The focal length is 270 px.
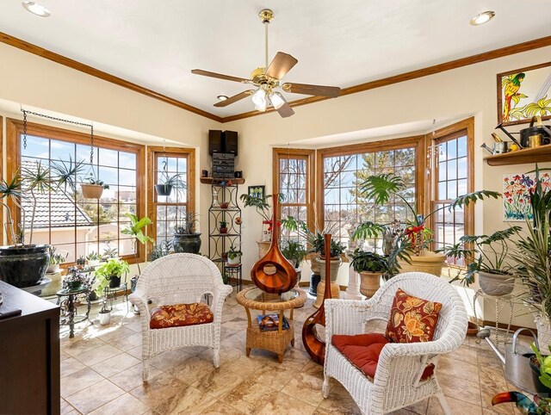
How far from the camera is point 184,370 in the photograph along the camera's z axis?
7.33ft

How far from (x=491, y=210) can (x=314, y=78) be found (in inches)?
98.9

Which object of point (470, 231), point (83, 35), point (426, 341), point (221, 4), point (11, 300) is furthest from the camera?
point (470, 231)

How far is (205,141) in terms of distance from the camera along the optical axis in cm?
467

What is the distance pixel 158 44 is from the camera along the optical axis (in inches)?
107

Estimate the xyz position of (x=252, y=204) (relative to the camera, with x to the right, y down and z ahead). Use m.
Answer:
(-0.35, -0.05, 4.12)

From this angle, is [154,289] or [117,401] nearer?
[117,401]

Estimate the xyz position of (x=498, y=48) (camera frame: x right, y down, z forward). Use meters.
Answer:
(2.32, -1.66, 2.82)

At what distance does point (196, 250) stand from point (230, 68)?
2451 millimetres

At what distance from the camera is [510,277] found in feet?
7.76

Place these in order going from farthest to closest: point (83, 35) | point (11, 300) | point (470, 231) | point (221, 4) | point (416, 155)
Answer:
point (416, 155)
point (470, 231)
point (83, 35)
point (221, 4)
point (11, 300)

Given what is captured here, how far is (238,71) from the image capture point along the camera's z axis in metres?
3.21

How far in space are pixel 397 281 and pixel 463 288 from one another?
5.94 feet

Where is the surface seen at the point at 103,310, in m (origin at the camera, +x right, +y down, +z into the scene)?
(-1.99, 1.19, 3.13)

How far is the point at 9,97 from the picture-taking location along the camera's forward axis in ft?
8.75

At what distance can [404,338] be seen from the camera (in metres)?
1.69

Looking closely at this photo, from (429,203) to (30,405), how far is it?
4.21 metres

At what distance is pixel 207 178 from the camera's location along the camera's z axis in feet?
14.6

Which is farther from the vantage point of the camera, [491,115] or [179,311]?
[491,115]

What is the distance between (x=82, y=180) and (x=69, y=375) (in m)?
2.48

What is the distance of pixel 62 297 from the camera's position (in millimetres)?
3127

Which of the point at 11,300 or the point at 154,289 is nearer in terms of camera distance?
the point at 11,300

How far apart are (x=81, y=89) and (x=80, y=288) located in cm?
226
